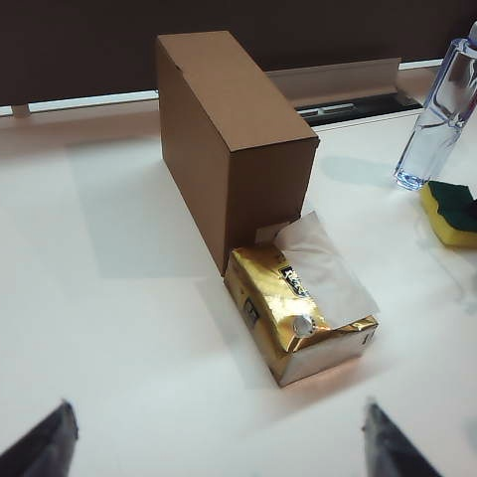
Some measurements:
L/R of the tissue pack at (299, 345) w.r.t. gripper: Right.
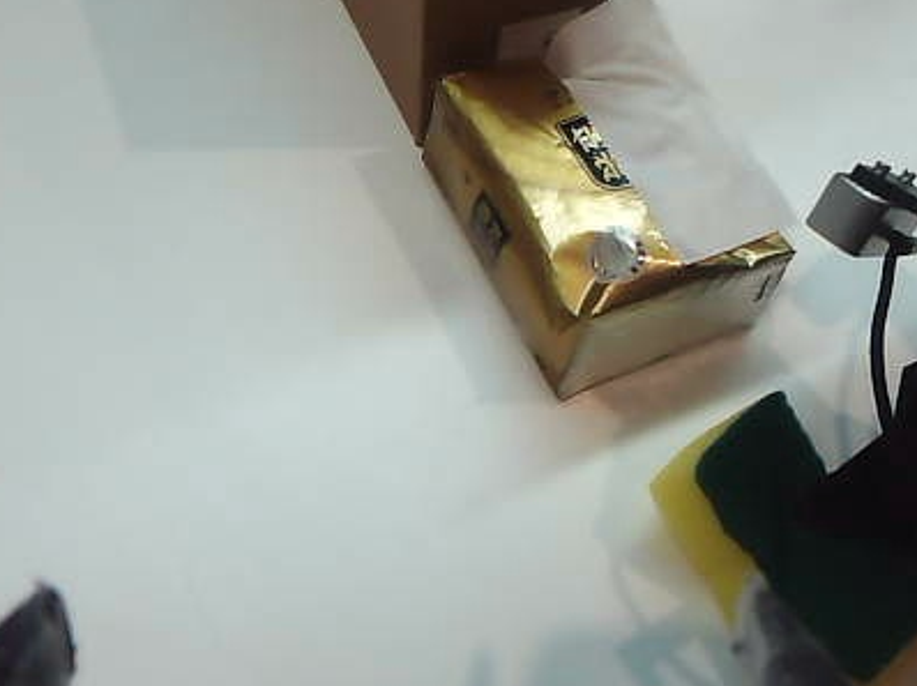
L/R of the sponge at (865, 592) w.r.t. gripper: Right.
